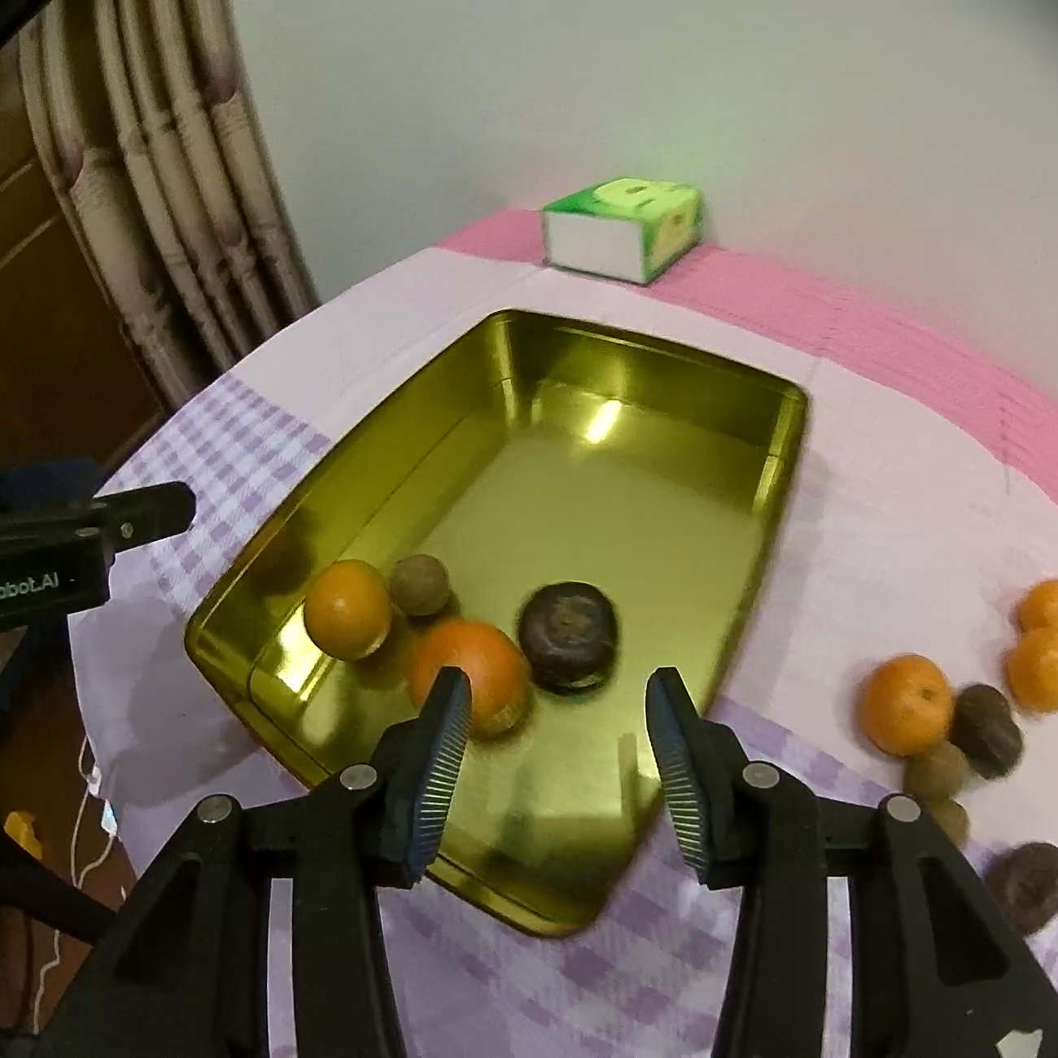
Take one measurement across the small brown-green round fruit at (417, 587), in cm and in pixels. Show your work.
Physical size ≈ 2.4 cm
Endpoints: (391, 595), (450, 578)
Size in pixels = sqrt((450 - 391)^2 + (595 - 578)^2) = 61 px
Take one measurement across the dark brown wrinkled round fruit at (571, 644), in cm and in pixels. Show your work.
Physical size ≈ 4.0 cm
Endpoints: (556, 584), (583, 692)
Size in pixels = sqrt((583 - 556)^2 + (692 - 584)^2) = 111 px
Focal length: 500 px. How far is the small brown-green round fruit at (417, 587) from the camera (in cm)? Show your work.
Depth = focal length * physical size / size in pixels = 500 * 2.4 / 61 = 19.7 cm
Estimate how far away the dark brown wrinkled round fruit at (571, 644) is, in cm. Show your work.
Depth = focal length * physical size / size in pixels = 500 * 4.0 / 111 = 18.0 cm
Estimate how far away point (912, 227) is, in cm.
26.7
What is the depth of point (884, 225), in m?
0.284
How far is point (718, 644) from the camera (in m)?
0.185
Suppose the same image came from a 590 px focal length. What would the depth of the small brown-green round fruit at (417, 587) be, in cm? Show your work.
Depth = focal length * physical size / size in pixels = 590 * 2.4 / 61 = 23.2 cm
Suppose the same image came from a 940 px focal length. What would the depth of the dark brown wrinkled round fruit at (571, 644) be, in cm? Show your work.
Depth = focal length * physical size / size in pixels = 940 * 4.0 / 111 = 33.9 cm
